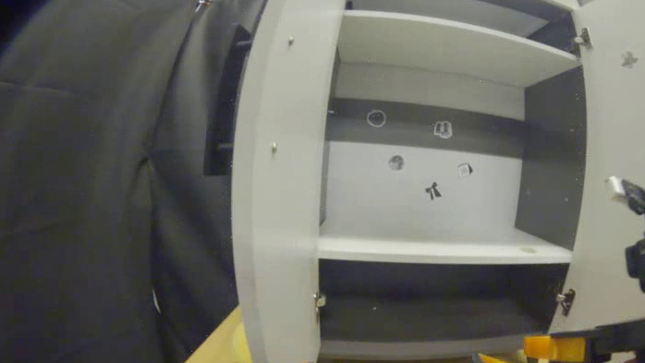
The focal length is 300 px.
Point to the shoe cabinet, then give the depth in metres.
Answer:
[440, 248], 0.427 metres

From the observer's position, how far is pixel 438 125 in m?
0.63

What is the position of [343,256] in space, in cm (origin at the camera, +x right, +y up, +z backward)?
(2.8, -12.2, -41.3)

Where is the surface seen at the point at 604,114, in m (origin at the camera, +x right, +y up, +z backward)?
(0.457, 0.156, -0.313)

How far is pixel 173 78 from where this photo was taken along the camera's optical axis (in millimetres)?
833

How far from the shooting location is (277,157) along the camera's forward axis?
220 millimetres

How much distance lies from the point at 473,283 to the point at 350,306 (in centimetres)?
31.4

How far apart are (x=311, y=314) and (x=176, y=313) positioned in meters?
0.74

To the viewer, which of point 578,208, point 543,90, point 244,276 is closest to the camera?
point 244,276

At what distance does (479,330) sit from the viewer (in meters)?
0.45

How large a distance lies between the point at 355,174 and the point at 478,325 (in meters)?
0.46

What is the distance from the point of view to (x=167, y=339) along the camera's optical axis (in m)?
0.82

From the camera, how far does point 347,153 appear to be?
671 millimetres

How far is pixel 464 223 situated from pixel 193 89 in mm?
886

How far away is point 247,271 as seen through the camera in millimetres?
175

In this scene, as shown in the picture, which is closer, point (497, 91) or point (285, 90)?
point (285, 90)

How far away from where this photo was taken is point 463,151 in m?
0.62

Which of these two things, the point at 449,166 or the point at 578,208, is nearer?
the point at 578,208
